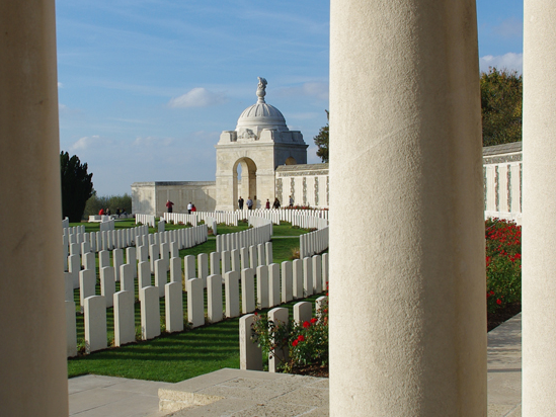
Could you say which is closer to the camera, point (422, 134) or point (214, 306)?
point (422, 134)

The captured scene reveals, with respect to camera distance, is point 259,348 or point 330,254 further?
point 259,348

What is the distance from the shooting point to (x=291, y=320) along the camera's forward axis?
7.56 metres

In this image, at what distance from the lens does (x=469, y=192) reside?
217 centimetres

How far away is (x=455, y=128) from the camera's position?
6.96ft

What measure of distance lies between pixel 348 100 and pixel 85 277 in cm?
918

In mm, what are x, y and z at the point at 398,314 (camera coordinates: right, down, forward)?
(389, 342, 2077)

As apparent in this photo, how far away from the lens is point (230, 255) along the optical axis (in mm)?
15204

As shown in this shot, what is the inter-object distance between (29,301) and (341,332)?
108 cm

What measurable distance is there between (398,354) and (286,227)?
26624mm

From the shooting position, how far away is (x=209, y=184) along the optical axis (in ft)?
160

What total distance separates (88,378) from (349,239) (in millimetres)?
5622

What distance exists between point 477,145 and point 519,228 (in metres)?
13.0

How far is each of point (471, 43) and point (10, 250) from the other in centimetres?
165

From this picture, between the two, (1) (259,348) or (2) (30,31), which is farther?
(1) (259,348)

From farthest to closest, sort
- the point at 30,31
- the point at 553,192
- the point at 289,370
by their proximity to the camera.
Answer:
the point at 289,370
the point at 553,192
the point at 30,31

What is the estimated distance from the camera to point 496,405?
493cm

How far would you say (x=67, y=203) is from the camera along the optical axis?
131 ft

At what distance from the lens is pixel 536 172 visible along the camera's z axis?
3.36 meters

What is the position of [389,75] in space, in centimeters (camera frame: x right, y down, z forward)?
(36, -43, 206)

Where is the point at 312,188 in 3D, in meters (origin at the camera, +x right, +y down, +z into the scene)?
(2.17, -1.25, 40.23)

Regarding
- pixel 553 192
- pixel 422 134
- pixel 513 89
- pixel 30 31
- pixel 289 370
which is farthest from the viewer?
pixel 513 89

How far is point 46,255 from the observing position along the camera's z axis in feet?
5.04
